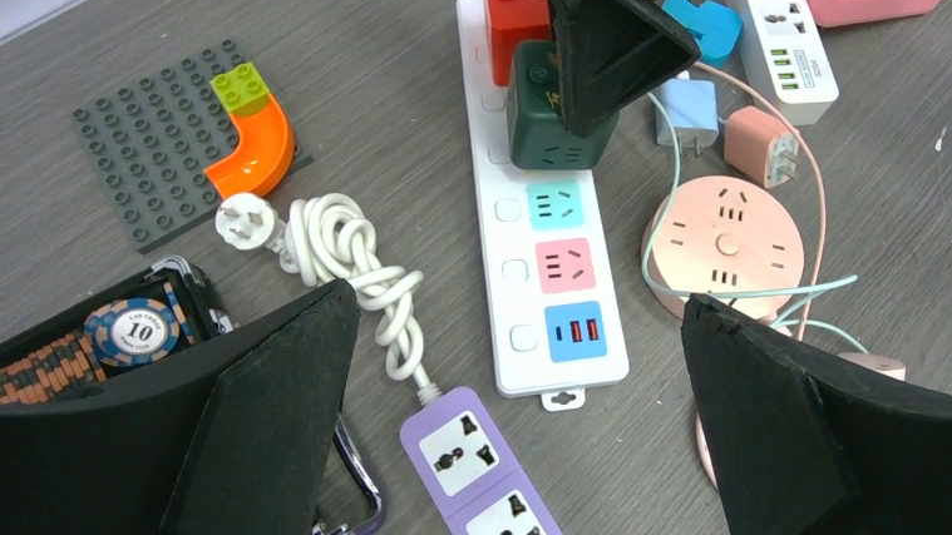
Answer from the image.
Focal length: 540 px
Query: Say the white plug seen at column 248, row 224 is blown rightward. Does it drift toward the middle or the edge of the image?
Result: the middle
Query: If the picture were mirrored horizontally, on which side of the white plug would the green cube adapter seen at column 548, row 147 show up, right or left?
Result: left
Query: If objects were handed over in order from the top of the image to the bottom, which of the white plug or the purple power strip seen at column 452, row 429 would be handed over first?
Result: the white plug
